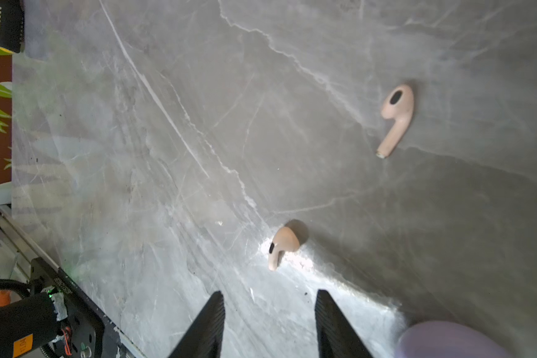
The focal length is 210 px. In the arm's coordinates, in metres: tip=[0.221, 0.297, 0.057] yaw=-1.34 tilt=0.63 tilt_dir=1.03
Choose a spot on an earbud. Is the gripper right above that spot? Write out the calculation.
Earbud: at (398, 106)
Spot straight below the gripper: (300, 264)
Offset right in the picture ≈ 0.051 m
Offset up in the picture ≈ 0.086 m
Picture right, in the arm's axes = (cos(yaw), sin(yaw)) = (cos(-1.34), sin(-1.34)) = (0.229, -0.973)
Picture up, in the arm's axes = (-sin(yaw), cos(yaw)) = (0.973, 0.229)
Move = offset right × picture right + offset up × picture up = 0.051 × (0.229, -0.973) + 0.086 × (0.973, 0.229) = (0.095, -0.030) m
Goal = tip + move = (0.221, 0.297) + (0.095, -0.030) = (0.316, 0.267) m
Distance to move = √(0.095² + (-0.030)²) = 0.100 m
Lined up (within 0.02 m)? 0.100 ≥ 0.02, so no
